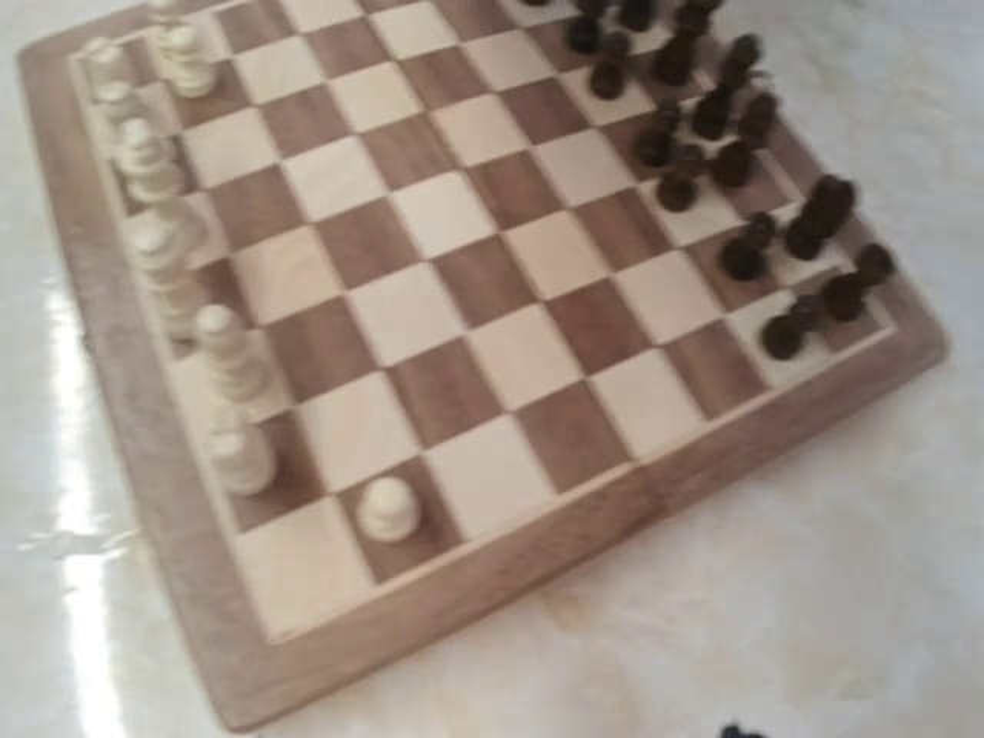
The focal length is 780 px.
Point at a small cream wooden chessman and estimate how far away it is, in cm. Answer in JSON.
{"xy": [237, 369], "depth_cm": 22.1}
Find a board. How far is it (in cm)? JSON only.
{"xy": [486, 323], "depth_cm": 25.7}
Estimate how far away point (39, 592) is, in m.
0.229
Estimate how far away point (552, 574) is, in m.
0.226
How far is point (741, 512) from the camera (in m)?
0.267
